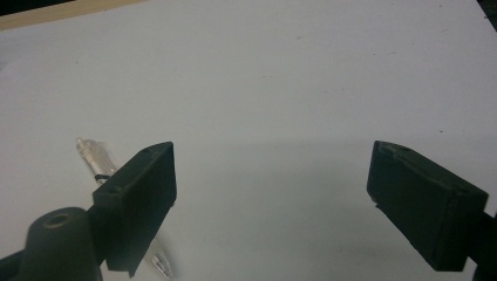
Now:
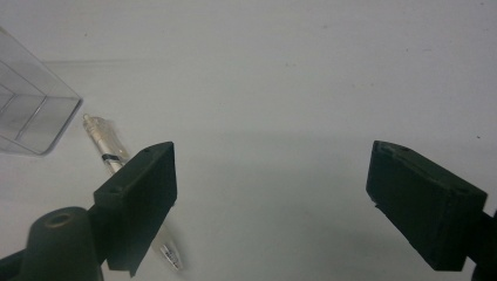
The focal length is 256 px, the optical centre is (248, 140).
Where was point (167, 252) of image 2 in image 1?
[157, 262]
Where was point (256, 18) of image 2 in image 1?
[234, 35]
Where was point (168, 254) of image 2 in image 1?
[158, 264]
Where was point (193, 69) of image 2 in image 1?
[178, 87]
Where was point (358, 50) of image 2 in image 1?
[329, 58]
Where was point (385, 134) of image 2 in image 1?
[356, 134]
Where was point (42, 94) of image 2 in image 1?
[37, 121]
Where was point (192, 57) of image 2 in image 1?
[176, 76]
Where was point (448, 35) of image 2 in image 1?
[410, 38]
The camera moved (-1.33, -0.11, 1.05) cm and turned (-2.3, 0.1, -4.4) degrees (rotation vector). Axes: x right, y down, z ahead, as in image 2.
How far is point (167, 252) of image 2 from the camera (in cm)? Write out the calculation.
In image 1: (157, 262)
Lens distortion: small
Without the rotation = (157, 262) rotated by (2.3, -0.1, 4.4) degrees = (150, 243)
Disparity in x = 150 - 167 = -17 px
Pixels from centre = 150 - 248 = -98 px
Depth = (focal length · move right - pixels from centre · move ahead) / disparity = (256 · (-1.33) - (-98) · 1.05) / (-17) = (-340.48 - (-102.9)) / (-17) = -237.58 / (-17) = 14.0 cm
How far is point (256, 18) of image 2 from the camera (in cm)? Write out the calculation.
In image 1: (234, 35)
Lens distortion: small
Without the rotation = (234, 35) rotated by (2.3, -0.1, 4.4) degrees = (242, 22)
Disparity in x = 242 - 256 = -14 px
Pixels from centre = 242 - 248 = -6 px
Depth = (focal length · move right - pixels from centre · move ahead) / disparity = (256 · (-1.33) - (-6) · 1.05) / (-14) = (-340.48 - (-6.3)) / (-14) = -334.18 / (-14) = 23.9 cm
